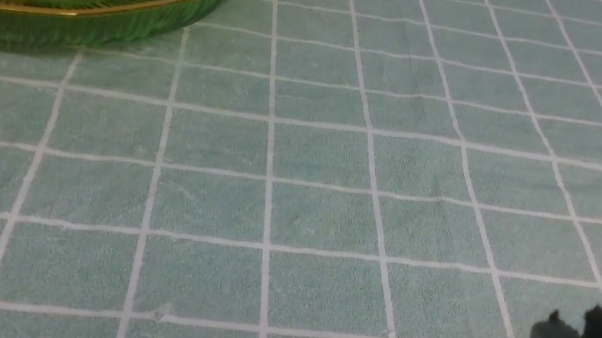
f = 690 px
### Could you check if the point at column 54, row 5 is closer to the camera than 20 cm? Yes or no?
No

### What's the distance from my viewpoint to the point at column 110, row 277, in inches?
Approximately 9.8 in.

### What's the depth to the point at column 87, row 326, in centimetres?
Close to 23.3 cm.

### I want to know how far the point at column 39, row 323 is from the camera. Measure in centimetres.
About 23.1 cm from the camera.

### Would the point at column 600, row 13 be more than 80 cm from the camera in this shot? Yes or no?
No

